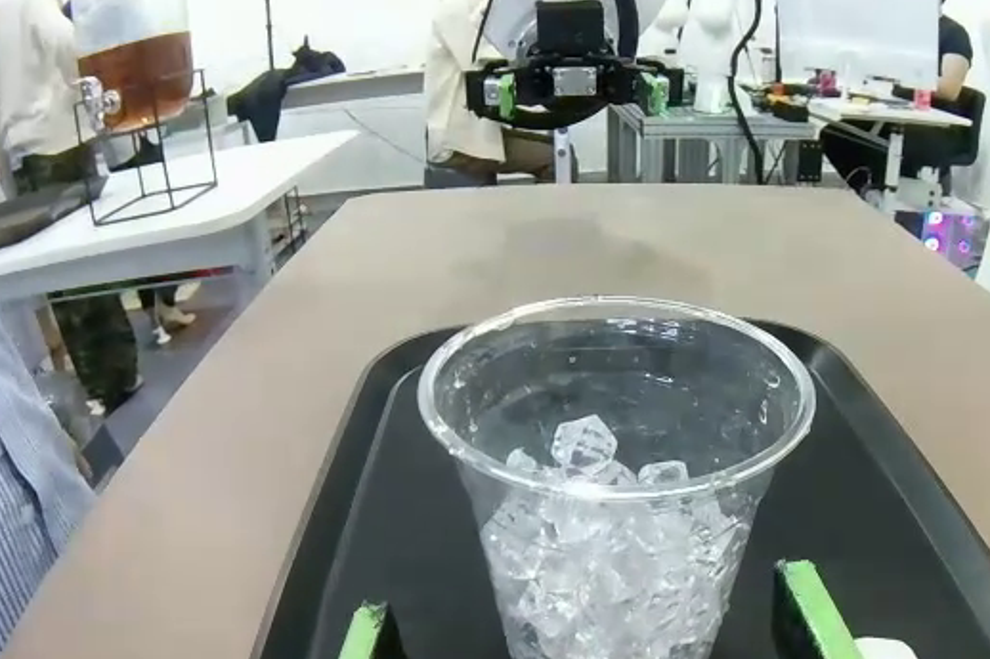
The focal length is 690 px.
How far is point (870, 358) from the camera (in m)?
0.403
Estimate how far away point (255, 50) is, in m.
3.207
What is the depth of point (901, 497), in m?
0.292
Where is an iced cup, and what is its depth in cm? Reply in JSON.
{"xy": [616, 491], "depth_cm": 13.4}
